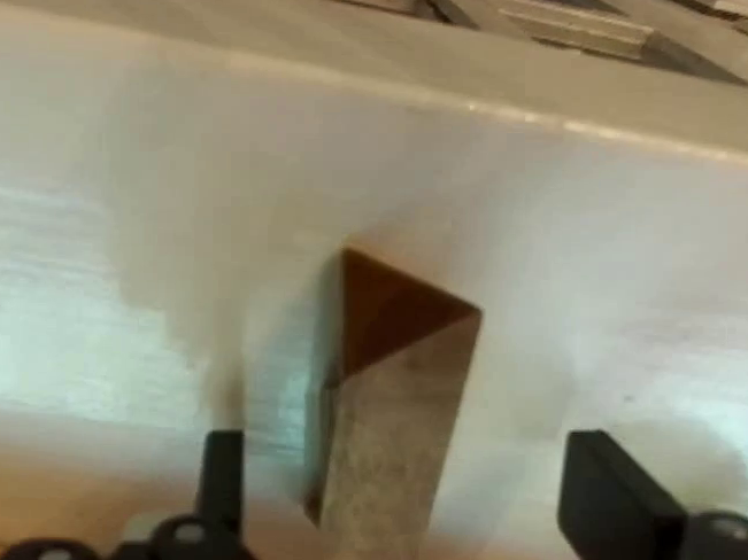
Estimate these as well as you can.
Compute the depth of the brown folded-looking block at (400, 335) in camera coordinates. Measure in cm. Approximately 13.8 centimetres
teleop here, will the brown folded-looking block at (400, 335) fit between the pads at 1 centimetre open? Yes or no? No
